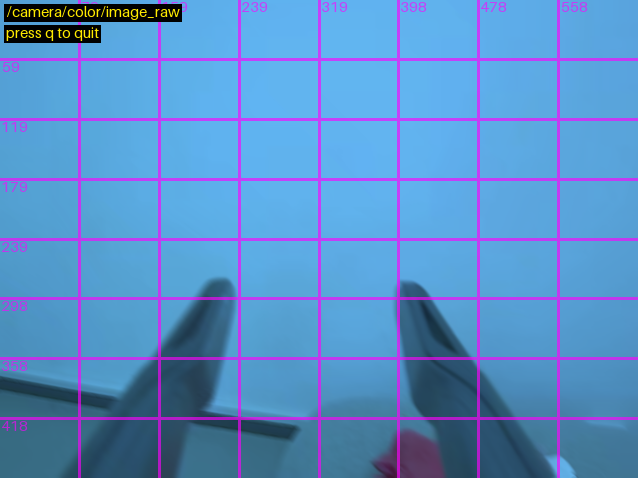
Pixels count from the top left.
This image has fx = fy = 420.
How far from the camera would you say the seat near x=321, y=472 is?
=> It's about 438 mm away.
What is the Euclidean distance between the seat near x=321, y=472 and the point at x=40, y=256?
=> They're about 650 mm apart.
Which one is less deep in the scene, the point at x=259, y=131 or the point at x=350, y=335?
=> The point at x=259, y=131 is the nearer one.
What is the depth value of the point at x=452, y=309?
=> The point at x=452, y=309 sits about 718 mm away.
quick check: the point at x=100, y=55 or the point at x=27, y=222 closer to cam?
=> The point at x=100, y=55 is closer to the camera.
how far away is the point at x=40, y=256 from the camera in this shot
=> Close to 760 mm.
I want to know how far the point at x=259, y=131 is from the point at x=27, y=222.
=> roughly 459 mm
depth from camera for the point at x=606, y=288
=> I'd estimate 676 mm.
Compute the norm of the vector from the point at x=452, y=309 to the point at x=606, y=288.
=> Close to 251 mm.
